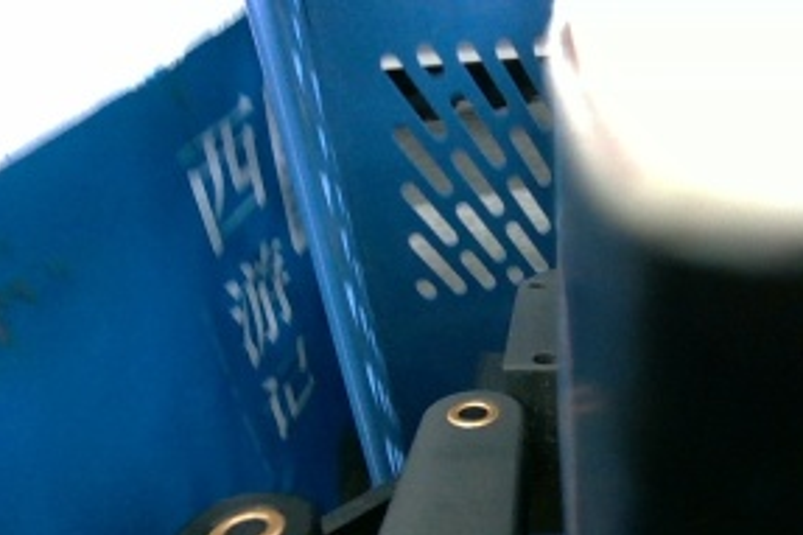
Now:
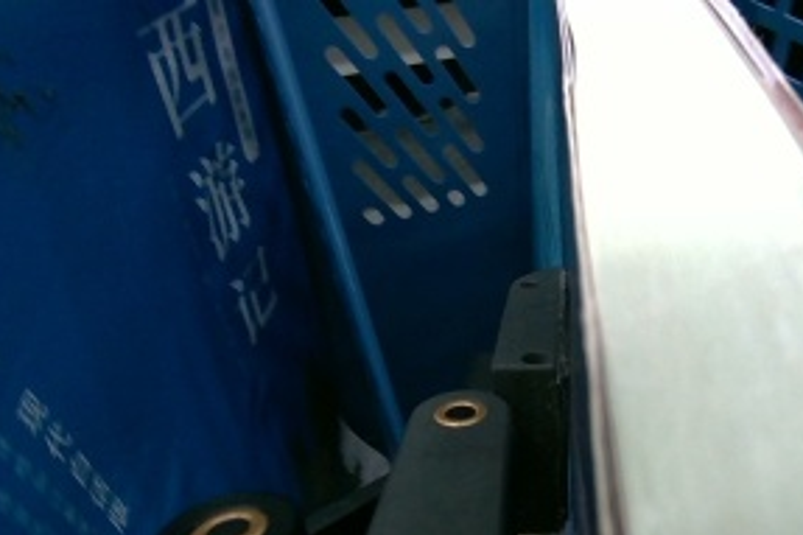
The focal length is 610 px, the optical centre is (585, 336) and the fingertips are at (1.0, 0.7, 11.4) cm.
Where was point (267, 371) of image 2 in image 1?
[294, 466]
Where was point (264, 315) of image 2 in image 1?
[298, 403]
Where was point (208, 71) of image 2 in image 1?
[259, 170]
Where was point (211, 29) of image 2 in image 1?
[266, 124]
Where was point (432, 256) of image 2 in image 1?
[483, 331]
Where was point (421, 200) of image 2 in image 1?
[478, 276]
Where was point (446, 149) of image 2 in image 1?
[510, 228]
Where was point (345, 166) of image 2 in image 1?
[401, 238]
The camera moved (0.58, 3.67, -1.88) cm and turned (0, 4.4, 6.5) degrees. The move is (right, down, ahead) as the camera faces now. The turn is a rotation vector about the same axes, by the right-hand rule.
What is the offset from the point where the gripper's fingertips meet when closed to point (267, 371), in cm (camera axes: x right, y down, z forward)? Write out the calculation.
In image 1: (294, 466)
Lens distortion: small
Corrected for the turn = (294, 466) rotated by (0, -4.4, -6.5) degrees = (252, 507)
Shift in y = 507 - 371 = 136 px
Pixels from centre = 507 - 336 = 171 px
Depth = (focal length * move down - pixels from centre * move ahead) / shift = (610 * 3.67 - 171 * (-1.88)) / 136 = (2238.7 - (-321.48)) / 136 = 2560.18 / 136 = 18.8 cm
Right of the camera = (x - centre x) * depth / focal length = (267 - 585) * 18.8 / 610 = -9.8 cm
Down from the camera = (y - centre y) * depth / focal length = (371 - 336) * 18.8 / 610 = 1.1 cm
From the fingertips = (right, down, depth) - fingertips = (-9.8, 1.1, 18.8) - (1.0, 0.7, 11.4) = (-10.8, 0.4, 7.4) cm
Between the fingers? no
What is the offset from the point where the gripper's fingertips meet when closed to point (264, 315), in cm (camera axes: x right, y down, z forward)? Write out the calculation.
In image 1: (298, 403)
Lens distortion: small
Corrected for the turn = (298, 403) rotated by (0, -4.4, -6.5) degrees = (249, 442)
Shift in y = 442 - 315 = 127 px
Pixels from centre = 442 - 336 = 106 px
Depth = (focal length * move down - pixels from centre * move ahead) / shift = (610 * 3.67 - 106 * (-1.88)) / 127 = (2238.7 - (-199.28)) / 127 = 2437.98 / 127 = 19.2 cm
Right of the camera = (x - centre x) * depth / focal length = (264 - 585) * 19.2 / 610 = -10.1 cm
Down from the camera = (y - centre y) * depth / focal length = (315 - 336) * 19.2 / 610 = -0.7 cm
From the fingertips = (right, down, depth) - fingertips = (-10.1, -0.7, 19.2) - (1.0, 0.7, 11.4) = (-11.1, -1.4, 7.8) cm
Between the fingers? no
